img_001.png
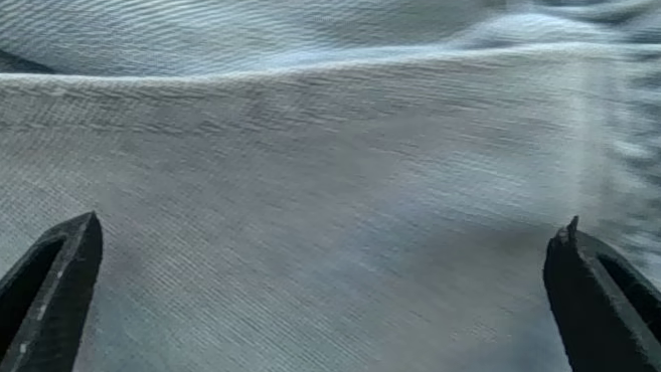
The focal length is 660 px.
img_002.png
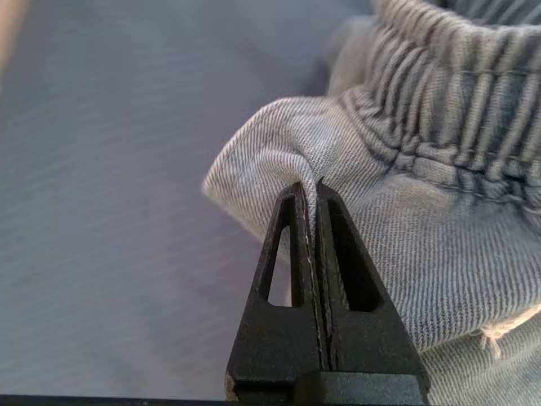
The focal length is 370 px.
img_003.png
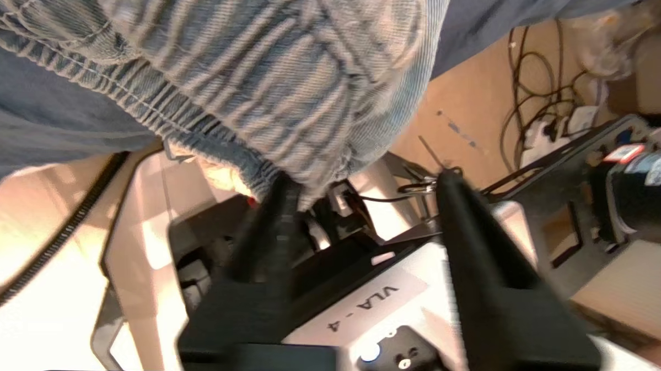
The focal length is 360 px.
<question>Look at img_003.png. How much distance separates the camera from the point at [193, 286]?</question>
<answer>0.567 m.</answer>
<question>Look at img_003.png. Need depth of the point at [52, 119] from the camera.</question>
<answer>0.220 m.</answer>
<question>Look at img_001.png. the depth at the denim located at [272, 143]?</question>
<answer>0.148 m.</answer>
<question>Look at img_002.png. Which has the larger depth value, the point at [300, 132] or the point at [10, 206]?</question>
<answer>The point at [10, 206].</answer>
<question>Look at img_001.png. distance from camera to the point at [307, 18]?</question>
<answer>0.161 m.</answer>
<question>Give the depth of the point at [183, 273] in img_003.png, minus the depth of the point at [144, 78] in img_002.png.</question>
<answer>0.310 m.</answer>
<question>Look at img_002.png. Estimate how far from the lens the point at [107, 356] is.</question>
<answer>0.223 m.</answer>
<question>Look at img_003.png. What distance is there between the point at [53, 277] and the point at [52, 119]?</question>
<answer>0.580 m.</answer>
